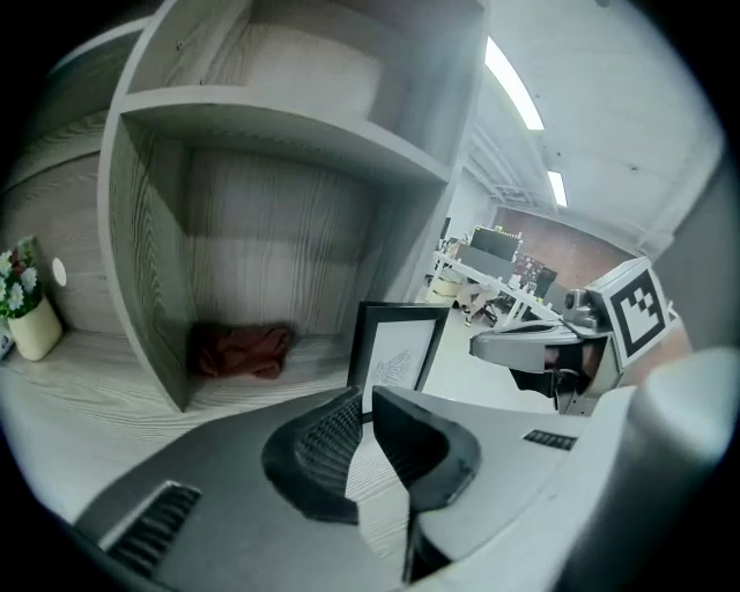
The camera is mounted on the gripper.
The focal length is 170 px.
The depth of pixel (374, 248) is 24 cm.
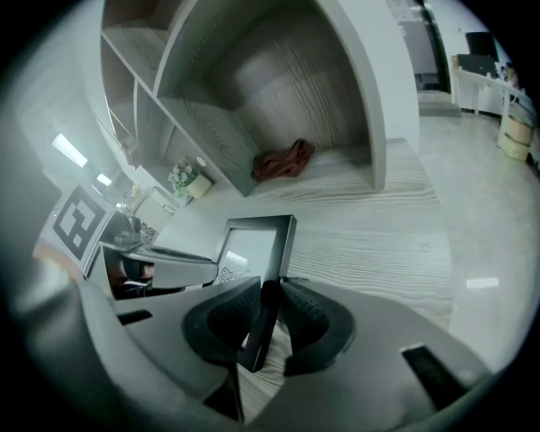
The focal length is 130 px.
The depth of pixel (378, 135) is 8 cm.
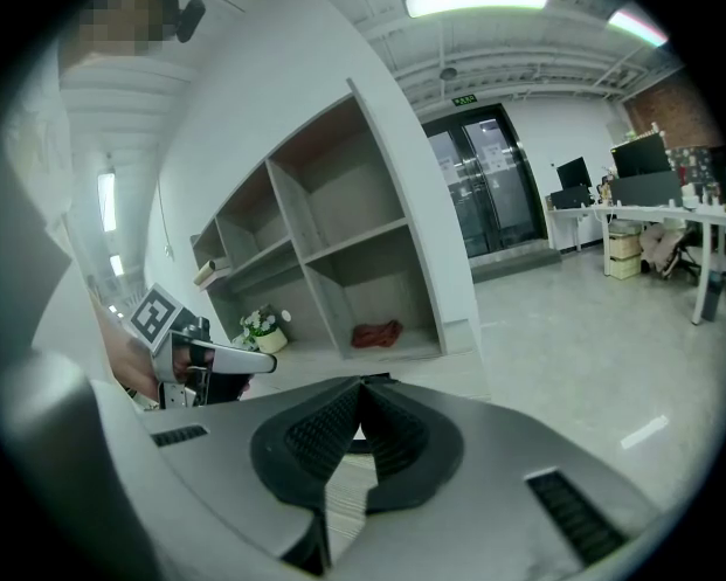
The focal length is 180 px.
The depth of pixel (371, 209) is 42 cm.
